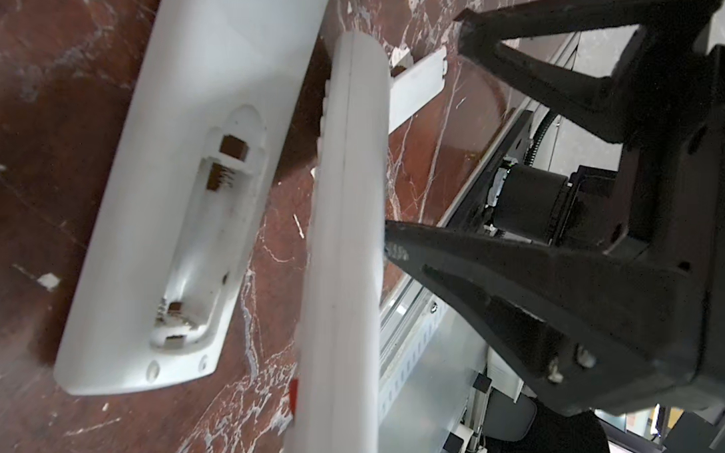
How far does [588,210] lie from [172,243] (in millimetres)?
360

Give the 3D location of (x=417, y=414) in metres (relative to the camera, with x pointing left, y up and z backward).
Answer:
(-0.061, -0.203, -0.510)

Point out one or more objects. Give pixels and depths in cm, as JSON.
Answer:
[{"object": "open remote", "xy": [194, 164], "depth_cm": 11.6}, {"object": "held remote", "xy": [339, 337], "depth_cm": 9.0}]

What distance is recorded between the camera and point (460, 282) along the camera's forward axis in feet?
0.482

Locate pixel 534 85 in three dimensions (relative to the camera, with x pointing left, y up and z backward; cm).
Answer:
(-6.8, 5.2, -18.8)

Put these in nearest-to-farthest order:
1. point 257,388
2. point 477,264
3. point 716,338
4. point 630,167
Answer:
point 716,338 → point 477,264 → point 630,167 → point 257,388

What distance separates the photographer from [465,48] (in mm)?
184

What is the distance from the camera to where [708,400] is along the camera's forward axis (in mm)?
99

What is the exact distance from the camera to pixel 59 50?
9.9 cm

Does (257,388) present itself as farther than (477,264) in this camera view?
Yes

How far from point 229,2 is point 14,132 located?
0.190ft

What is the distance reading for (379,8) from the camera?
208mm

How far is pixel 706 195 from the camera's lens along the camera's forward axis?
11.5cm

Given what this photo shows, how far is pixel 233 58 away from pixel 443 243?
2.91 inches

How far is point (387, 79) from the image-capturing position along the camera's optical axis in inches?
6.33

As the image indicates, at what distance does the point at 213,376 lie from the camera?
0.588 ft

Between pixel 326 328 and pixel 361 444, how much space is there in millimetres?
22

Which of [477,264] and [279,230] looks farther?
[279,230]
